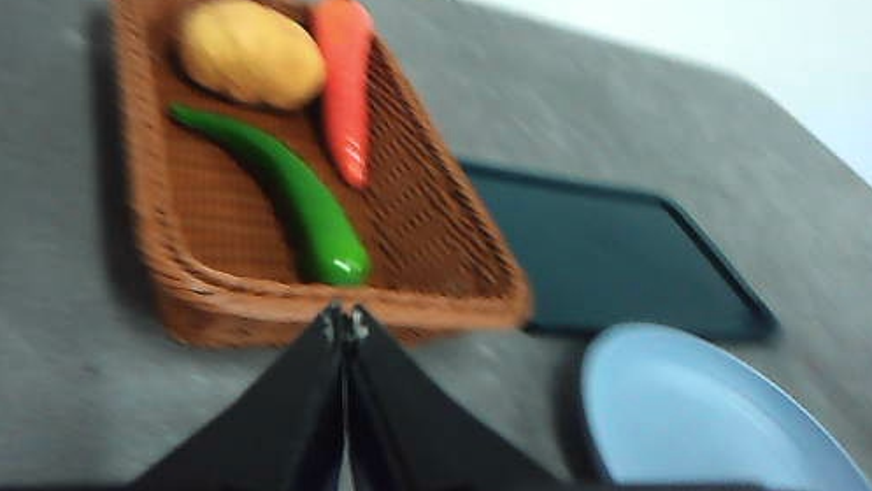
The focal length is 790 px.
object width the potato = 6.2 cm
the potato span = 9.7 cm
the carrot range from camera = 50.9 cm
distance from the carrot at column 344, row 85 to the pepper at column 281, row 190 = 11.1 cm
